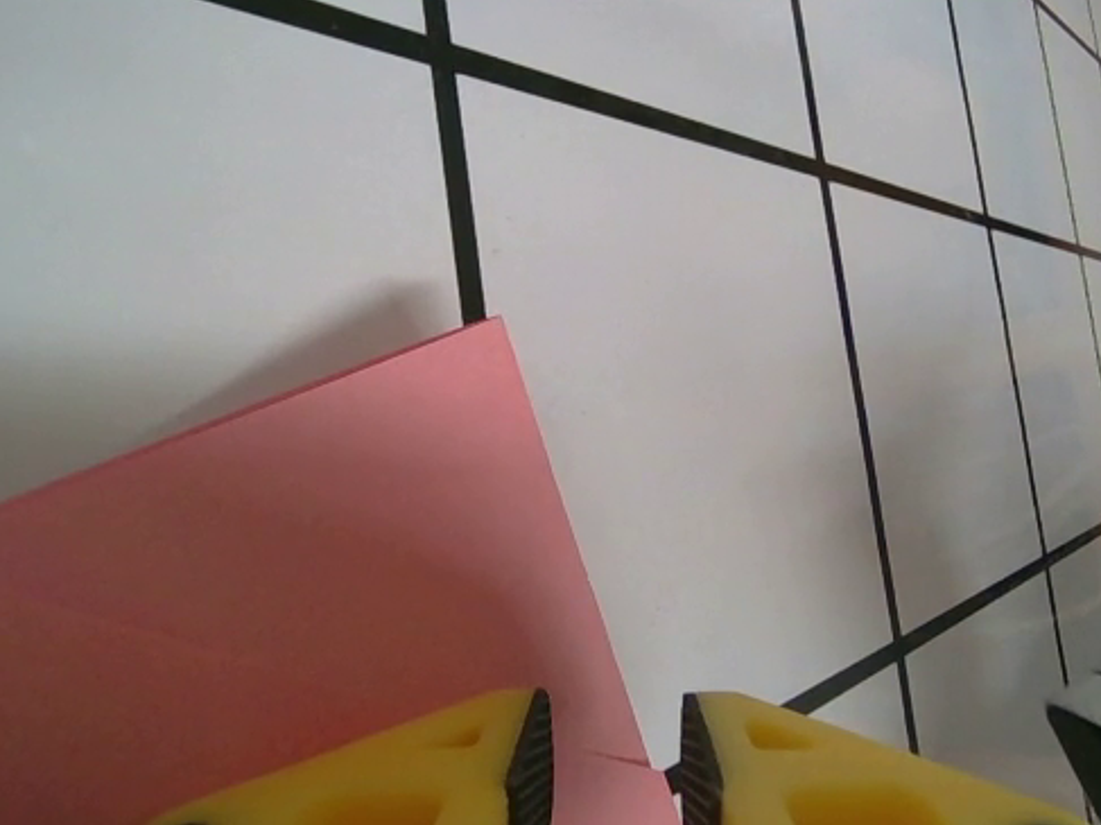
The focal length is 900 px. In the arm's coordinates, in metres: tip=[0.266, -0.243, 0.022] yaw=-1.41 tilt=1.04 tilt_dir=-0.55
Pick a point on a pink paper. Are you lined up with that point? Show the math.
Pink paper: pixel (342, 559)
Where the gripper would land, going straight down: (502, 719)
Offset right in the picture ≈ -0.024 m
Offset up in the picture ≈ 0.017 m
Picture right, in the arm's axes = (cos(yaw), sin(yaw)) = (cos(-1.41), sin(-1.41)) = (0.160, -0.987)
Picture up, in the arm's axes = (-sin(yaw), cos(yaw)) = (0.987, 0.160)
Move = offset right × picture right + offset up × picture up = -0.024 × (0.160, -0.987) + 0.017 × (0.987, 0.160) = (0.013, 0.026) m
New position = tip + move = (0.266, -0.243) + (0.013, 0.026) = (0.279, -0.217) m
Length of the move = √(0.013² + 0.026²) = 0.029 m
Lined up (within 0.02 m)? 0.029 ≥ 0.02, so no
